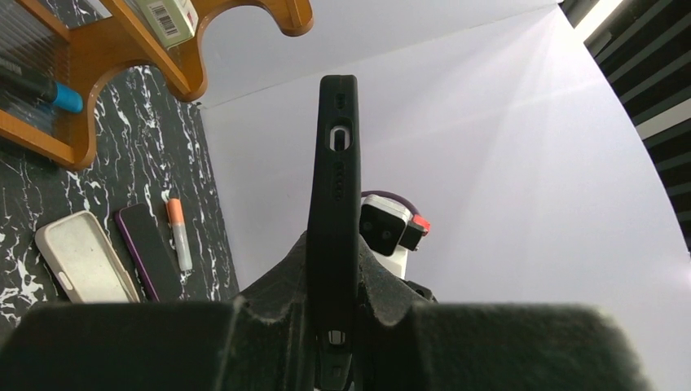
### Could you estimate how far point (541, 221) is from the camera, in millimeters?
769

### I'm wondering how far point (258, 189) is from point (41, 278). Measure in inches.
22.1

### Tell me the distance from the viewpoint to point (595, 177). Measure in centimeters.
77.6

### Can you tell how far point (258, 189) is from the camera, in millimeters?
862

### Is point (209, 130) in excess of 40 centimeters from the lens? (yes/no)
Yes

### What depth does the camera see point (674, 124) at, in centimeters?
178.2

